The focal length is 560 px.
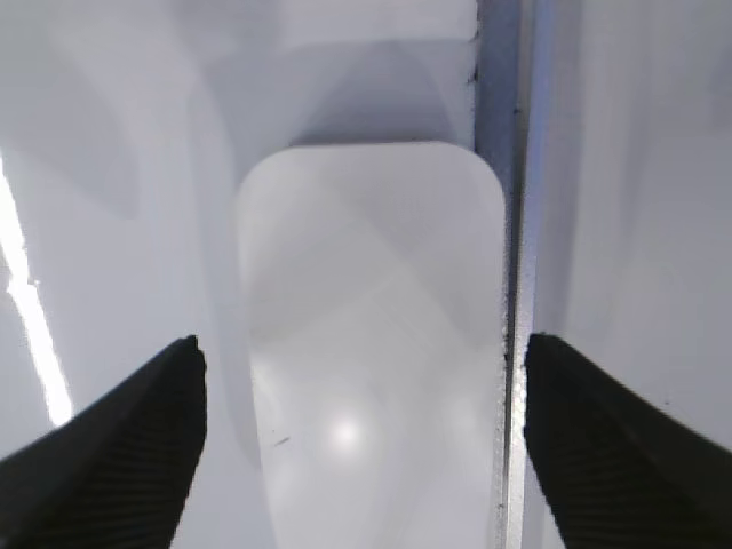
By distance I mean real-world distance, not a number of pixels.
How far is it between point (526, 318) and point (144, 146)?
0.12m

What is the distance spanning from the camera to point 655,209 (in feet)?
0.53

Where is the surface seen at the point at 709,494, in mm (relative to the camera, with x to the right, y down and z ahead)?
(40, 28, 65)

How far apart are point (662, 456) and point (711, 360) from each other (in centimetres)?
12.7

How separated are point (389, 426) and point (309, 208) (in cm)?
6.7

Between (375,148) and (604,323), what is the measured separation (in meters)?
0.10

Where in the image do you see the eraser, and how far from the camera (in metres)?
(367, 228), 0.135 metres

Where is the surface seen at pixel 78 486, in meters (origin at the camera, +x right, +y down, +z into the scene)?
(-0.037, 0.029, 0.071)

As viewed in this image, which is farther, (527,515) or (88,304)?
(527,515)

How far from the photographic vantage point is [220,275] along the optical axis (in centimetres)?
16.2

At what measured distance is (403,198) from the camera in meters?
0.13

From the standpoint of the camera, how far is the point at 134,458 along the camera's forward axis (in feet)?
0.29

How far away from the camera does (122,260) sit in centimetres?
15.9

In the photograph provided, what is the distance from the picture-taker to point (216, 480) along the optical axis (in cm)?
18.8

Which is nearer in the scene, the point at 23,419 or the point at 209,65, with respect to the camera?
the point at 209,65

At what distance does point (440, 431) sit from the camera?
160mm

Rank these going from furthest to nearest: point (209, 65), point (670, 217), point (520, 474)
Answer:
point (520, 474), point (670, 217), point (209, 65)

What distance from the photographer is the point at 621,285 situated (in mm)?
169
